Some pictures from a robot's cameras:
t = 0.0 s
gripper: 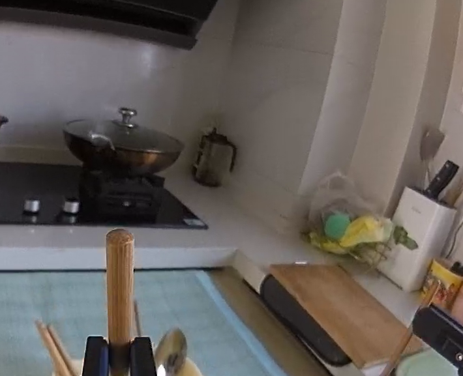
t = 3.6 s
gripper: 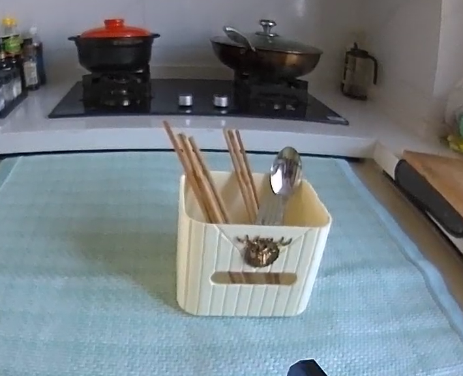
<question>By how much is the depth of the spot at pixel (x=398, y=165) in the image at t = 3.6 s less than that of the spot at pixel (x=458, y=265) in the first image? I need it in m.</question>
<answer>0.149 m</answer>
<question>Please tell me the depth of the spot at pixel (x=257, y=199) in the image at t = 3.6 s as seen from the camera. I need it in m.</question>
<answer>0.506 m</answer>
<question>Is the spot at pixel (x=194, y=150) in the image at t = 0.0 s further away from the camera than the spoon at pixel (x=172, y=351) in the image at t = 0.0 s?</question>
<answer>yes</answer>
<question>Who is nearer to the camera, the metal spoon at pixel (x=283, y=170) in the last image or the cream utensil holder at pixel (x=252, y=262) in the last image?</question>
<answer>the cream utensil holder</answer>
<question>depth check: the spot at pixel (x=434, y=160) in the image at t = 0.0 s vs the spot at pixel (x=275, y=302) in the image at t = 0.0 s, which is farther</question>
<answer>the spot at pixel (x=434, y=160) in the image at t = 0.0 s</answer>
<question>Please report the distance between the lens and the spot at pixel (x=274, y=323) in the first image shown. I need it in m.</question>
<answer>0.779 m</answer>
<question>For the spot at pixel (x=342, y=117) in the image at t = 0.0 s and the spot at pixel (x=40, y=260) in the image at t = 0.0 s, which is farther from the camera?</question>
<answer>the spot at pixel (x=342, y=117) in the image at t = 0.0 s</answer>
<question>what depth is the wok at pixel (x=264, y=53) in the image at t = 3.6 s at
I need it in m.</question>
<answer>0.981 m</answer>
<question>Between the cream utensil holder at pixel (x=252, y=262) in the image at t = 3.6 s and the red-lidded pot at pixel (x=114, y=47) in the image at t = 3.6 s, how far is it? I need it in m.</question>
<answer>0.773 m</answer>
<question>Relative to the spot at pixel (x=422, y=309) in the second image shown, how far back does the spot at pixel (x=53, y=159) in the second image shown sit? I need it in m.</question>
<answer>0.284 m</answer>
